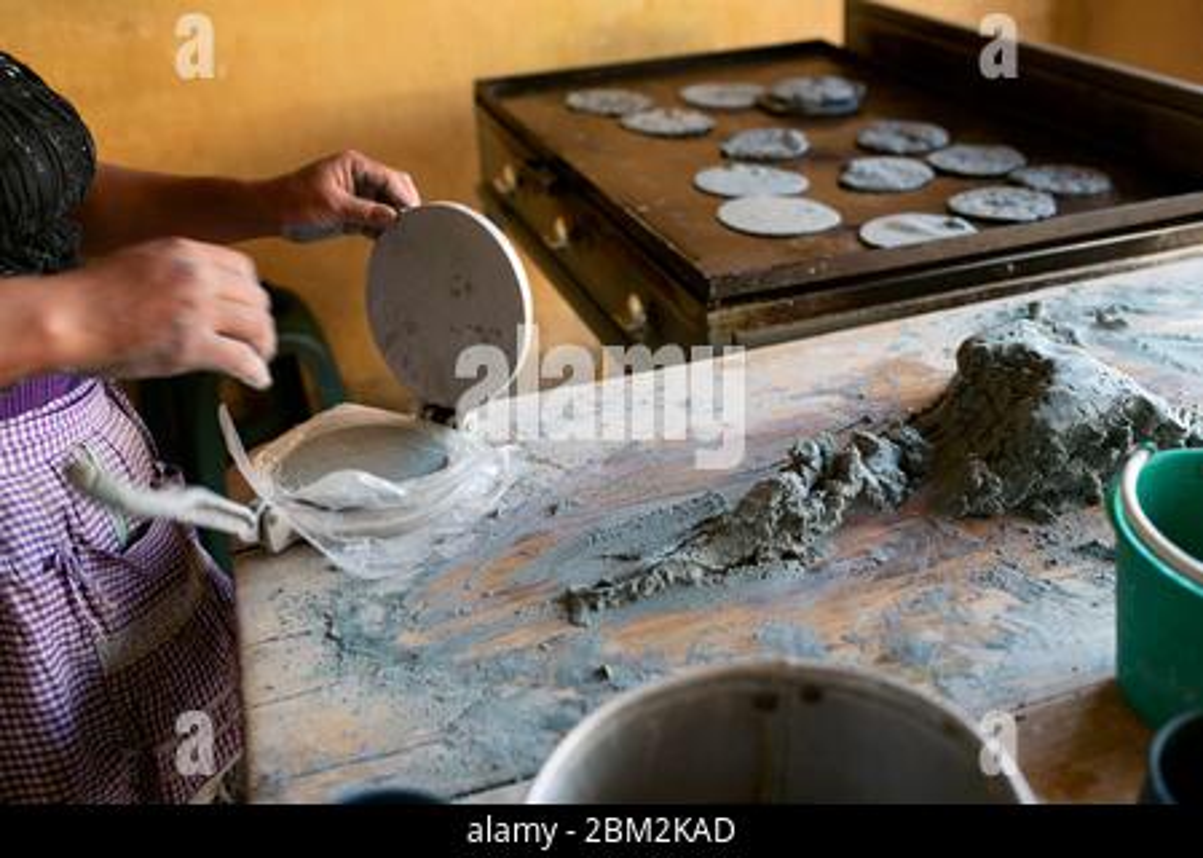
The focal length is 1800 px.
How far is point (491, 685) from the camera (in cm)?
128.2
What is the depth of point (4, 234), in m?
1.480
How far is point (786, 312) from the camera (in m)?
1.846
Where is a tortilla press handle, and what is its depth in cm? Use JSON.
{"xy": [178, 505], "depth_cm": 134.6}
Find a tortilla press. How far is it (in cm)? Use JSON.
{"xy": [421, 349], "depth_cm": 156.6}
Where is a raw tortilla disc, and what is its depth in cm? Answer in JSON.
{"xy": [365, 454], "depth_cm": 149.0}
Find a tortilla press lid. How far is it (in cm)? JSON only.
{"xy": [448, 301], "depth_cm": 153.3}
